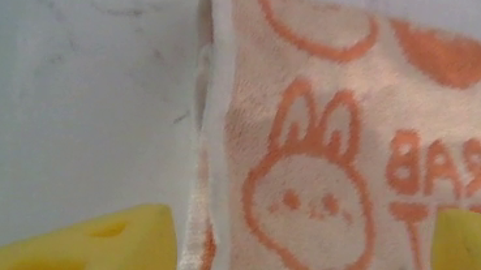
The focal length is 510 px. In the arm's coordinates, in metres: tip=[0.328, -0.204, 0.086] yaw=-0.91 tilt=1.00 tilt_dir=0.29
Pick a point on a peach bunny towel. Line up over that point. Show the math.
Peach bunny towel: at (433, 196)
Spot straight below the gripper: (216, 247)
Offset right in the image ~ 0.086 m
Offset up in the image ~ 0.022 m
Image right, in the arm's axes = (cos(yaw), sin(yaw)) = (cos(-0.91), sin(-0.91)) = (0.614, -0.790)
Image up, in the arm's axes = (-sin(yaw), cos(yaw)) = (0.790, 0.614)
Move = offset right * image right + offset up * image up = 0.086 * (0.614, -0.790) + 0.022 * (0.790, 0.614) = (0.070, -0.054) m
Goal = tip + move = (0.328, -0.204) + (0.070, -0.054) = (0.398, -0.258) m
Distance to move = sqrt(0.070**2 + (-0.054)**2) = 0.088 m
Lined up before moving (within 0.02 m)? 0.088 >= 0.02, so no
